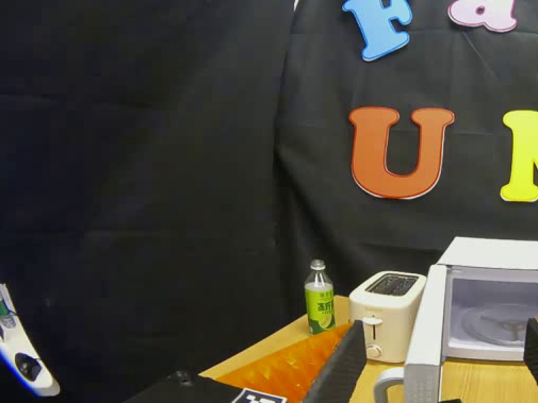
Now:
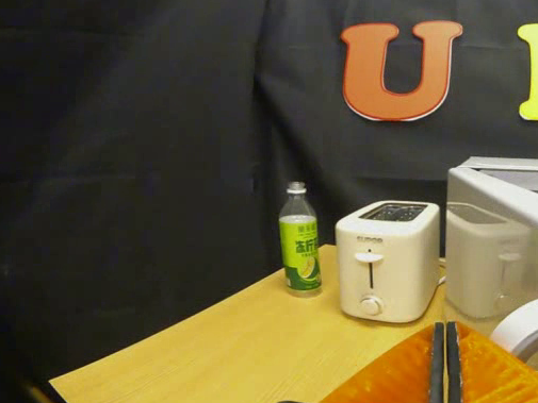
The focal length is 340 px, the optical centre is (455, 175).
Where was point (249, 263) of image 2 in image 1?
[273, 308]
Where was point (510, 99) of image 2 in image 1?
[493, 182]
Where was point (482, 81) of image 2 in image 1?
[469, 165]
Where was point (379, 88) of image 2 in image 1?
[382, 169]
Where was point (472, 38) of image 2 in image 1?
[462, 125]
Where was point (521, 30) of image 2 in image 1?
[506, 116]
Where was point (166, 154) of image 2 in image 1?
[200, 218]
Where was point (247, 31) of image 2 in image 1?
[265, 106]
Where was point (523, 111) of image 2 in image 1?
[503, 193]
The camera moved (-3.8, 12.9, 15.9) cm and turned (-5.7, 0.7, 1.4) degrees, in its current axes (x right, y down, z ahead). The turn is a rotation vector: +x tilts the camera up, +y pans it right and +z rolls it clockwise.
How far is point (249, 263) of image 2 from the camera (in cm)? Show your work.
Match in image 1: (273, 308)
Lens distortion: too large to triangulate
Depth by eye ≈ 77.1 cm
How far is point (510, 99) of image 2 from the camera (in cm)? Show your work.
Match in image 1: (493, 182)
Lens distortion: too large to triangulate
Depth by eye ≈ 79.3 cm
